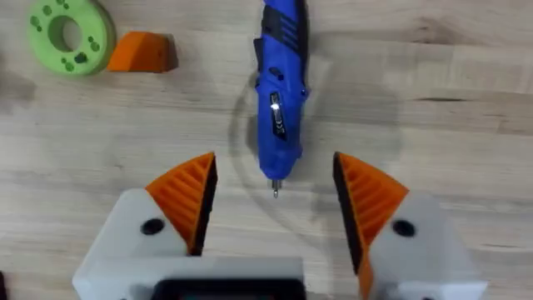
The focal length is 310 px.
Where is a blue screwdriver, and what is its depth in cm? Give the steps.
Location: (281, 44)
Edge pixels: (258, 98), (306, 98)
Size in the image = 306 - 258 = 48 px
Real size: about 4.9 cm
Depth = focal length * real size / size in the image = 310 * 4.9 / 48 = 31.6 cm
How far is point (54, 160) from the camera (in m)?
0.384
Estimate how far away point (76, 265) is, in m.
0.419
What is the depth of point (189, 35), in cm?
34.0
